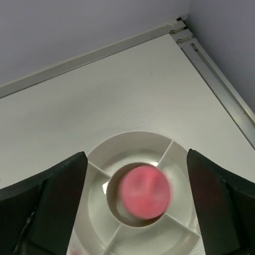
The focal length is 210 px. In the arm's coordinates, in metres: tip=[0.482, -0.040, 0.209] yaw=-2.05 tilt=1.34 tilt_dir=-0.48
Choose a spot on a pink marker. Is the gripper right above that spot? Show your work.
Pink marker: at (145, 191)
Going straight down, the gripper lands at: (138, 165)
Error right in the image ≈ 0.006 m
Error up in the image ≈ -0.020 m
Image right, in the arm's axes = (cos(yaw), sin(yaw)) = (cos(-2.05), sin(-2.05)) = (-0.461, -0.887)
Image up, in the arm's axes = (-sin(yaw), cos(yaw)) = (0.887, -0.461)
Move = error right * image right + error up * image up = 0.006 * (-0.461, -0.887) + (-0.020) * (0.887, -0.461) = (-0.021, 0.004) m
New position = tip + move = (0.482, -0.040) + (-0.021, 0.004) = (0.461, -0.036) m
Length of the move = sqrt((-0.021)^2 + 0.004^2) = 0.021 m
Lined up (within 0.02 m)? 0.021 >= 0.02, so no
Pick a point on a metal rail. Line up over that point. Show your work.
Metal rail: at (239, 114)
Going straight down, the gripper lands at: (138, 165)
Error right in the image ≈ 0.176 m
Error up in the image ≈ 0.143 m
Image right, in the arm's axes = (cos(yaw), sin(yaw)) = (cos(-2.05), sin(-2.05)) = (-0.461, -0.887)
Image up, in the arm's axes = (-sin(yaw), cos(yaw)) = (0.887, -0.461)
Move = error right * image right + error up * image up = 0.176 * (-0.461, -0.887) + 0.143 * (0.887, -0.461) = (0.046, -0.222) m
New position = tip + move = (0.482, -0.040) + (0.046, -0.222) = (0.528, -0.262) m
Length of the move = sqrt(0.046^2 + (-0.222)^2) = 0.227 m
Lined up to begin with (within 0.02 m)? 0.227 >= 0.02, so no
